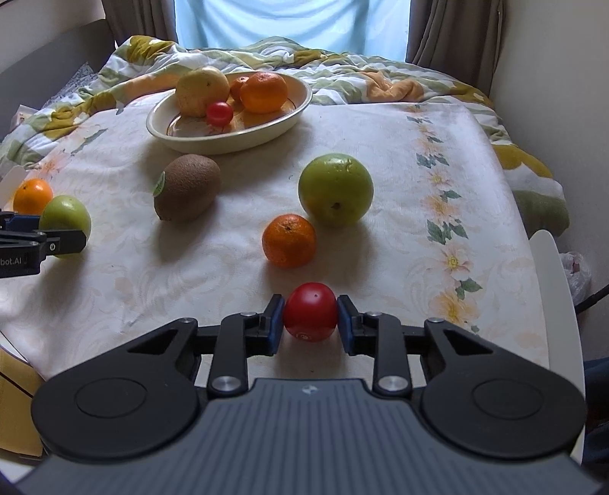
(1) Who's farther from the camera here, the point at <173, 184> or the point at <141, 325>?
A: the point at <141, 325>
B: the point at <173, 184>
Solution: B: the point at <173, 184>
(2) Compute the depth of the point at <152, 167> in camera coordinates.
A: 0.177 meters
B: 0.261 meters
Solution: B: 0.261 meters
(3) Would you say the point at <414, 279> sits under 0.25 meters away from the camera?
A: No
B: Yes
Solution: B: Yes
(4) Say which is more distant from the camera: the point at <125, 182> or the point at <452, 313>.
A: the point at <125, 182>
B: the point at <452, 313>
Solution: A: the point at <125, 182>
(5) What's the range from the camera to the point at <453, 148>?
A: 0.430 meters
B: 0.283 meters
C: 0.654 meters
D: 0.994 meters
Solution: B: 0.283 meters
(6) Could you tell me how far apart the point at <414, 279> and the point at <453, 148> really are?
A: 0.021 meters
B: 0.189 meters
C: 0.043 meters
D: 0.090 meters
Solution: B: 0.189 meters
